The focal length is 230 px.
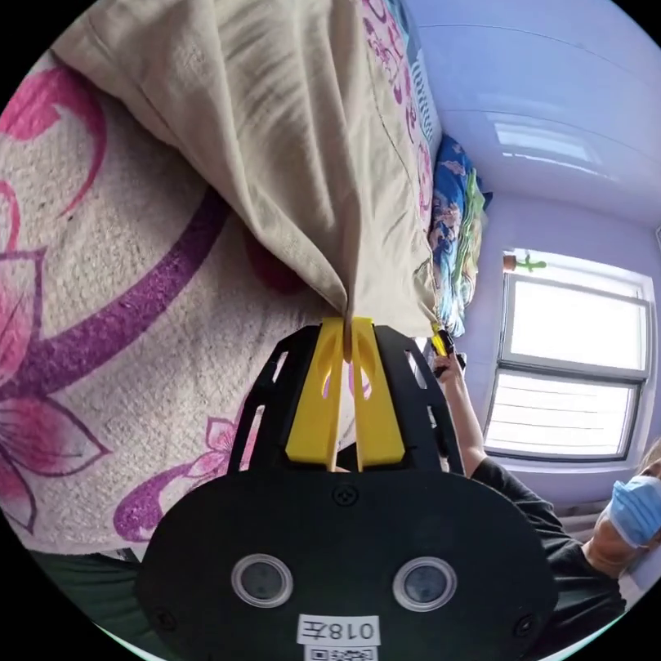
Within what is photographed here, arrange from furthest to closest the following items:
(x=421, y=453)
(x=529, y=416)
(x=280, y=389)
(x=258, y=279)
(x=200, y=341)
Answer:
(x=529, y=416), (x=258, y=279), (x=200, y=341), (x=280, y=389), (x=421, y=453)

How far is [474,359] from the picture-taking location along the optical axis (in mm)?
1373

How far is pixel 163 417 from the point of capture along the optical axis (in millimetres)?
108

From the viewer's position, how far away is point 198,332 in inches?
4.97

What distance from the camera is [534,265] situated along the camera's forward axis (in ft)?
4.206

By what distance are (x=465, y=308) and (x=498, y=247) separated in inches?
22.31

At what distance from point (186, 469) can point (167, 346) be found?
8.6cm

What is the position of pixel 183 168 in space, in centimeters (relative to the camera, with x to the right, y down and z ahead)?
(-8.4, -8.6, 9.3)

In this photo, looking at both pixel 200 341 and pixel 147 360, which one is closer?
pixel 147 360

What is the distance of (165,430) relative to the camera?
0.109 m

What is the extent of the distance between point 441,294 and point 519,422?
1.358 metres

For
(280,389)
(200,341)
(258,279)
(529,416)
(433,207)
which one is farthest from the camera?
(529,416)

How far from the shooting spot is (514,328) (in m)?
1.333

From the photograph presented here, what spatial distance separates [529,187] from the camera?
1161 millimetres

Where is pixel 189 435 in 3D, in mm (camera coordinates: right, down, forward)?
(-91, 68, 124)

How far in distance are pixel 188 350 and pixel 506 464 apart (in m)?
1.959

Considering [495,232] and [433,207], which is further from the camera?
[495,232]

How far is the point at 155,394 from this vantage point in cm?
10.3

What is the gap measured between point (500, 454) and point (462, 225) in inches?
64.77

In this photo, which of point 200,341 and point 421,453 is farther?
point 200,341

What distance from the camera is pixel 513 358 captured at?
4.331ft

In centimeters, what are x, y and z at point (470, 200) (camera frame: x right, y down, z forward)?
(78.5, -73.7, 102.3)

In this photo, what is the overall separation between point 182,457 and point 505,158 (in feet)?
6.867
